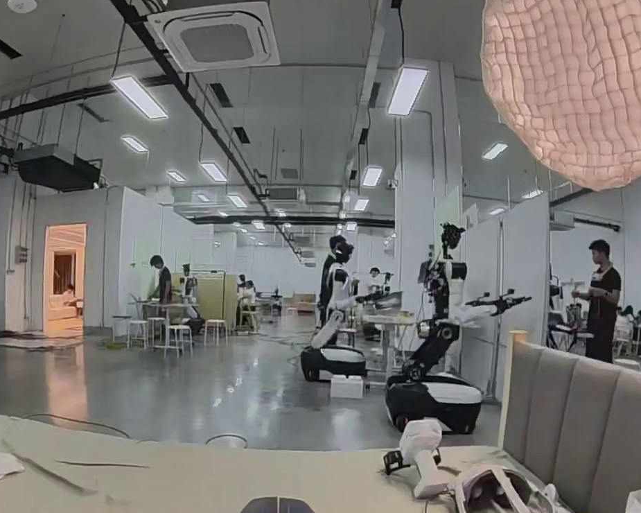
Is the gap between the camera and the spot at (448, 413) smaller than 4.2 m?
yes
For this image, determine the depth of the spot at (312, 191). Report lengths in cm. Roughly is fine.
Depth: 928 cm.
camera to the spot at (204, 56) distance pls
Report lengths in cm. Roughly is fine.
346 cm.
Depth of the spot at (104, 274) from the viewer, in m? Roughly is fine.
6.92 m, roughly.
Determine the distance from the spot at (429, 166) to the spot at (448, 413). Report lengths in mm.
I'd say 4866 mm.
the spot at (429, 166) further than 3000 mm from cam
yes
